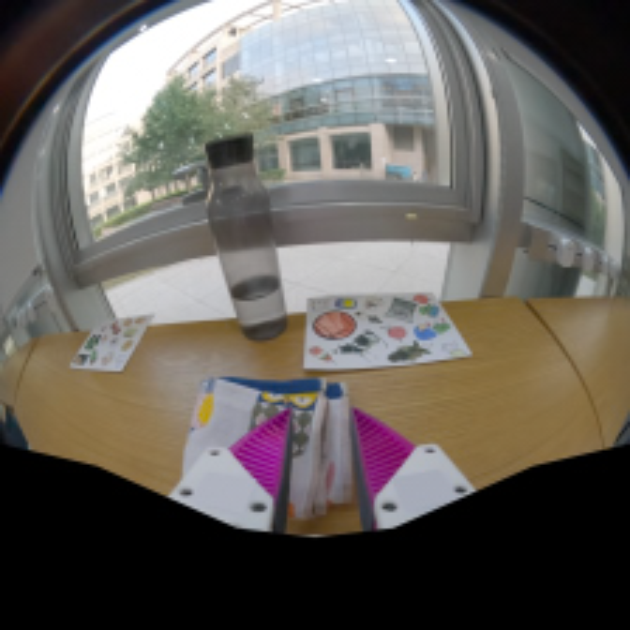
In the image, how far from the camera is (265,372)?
275mm

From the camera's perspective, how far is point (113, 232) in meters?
0.350

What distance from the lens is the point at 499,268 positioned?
32.4cm

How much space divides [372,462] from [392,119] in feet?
1.438

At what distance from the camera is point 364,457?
0.094 metres

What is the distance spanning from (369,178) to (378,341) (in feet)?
0.845

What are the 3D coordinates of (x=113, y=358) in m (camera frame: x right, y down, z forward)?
(-0.341, 0.075, 0.302)

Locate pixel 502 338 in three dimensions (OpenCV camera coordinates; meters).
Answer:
(0.265, 0.035, 0.273)

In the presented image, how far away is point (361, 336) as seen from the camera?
0.308 metres

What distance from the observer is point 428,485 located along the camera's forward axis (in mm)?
66

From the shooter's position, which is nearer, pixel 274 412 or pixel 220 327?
pixel 274 412

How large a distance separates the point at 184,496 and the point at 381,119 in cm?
46.7

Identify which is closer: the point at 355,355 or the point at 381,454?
the point at 381,454

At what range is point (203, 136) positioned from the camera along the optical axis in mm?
296

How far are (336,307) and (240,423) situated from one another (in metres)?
0.224

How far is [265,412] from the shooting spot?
194 millimetres

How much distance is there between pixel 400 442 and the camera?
0.329 feet

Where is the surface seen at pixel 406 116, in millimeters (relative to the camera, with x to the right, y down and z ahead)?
(150, -325, 281)

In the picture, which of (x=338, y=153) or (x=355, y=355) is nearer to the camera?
(x=355, y=355)

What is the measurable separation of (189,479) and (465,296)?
1.594 ft

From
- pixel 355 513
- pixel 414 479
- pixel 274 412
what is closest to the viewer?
pixel 414 479

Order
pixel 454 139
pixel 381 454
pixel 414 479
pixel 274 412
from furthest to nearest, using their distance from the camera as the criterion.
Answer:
pixel 454 139 > pixel 274 412 > pixel 381 454 > pixel 414 479

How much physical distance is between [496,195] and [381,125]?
0.212 m
